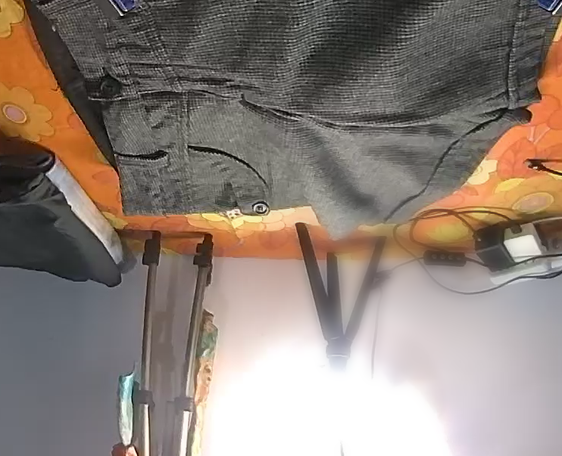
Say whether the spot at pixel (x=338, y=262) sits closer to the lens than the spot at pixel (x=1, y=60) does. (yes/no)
No
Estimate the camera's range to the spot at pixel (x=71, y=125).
452 millimetres
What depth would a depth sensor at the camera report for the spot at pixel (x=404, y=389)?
639 millimetres
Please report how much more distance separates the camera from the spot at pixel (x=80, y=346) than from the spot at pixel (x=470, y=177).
219 millimetres
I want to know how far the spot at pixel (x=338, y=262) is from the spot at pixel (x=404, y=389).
225 millimetres
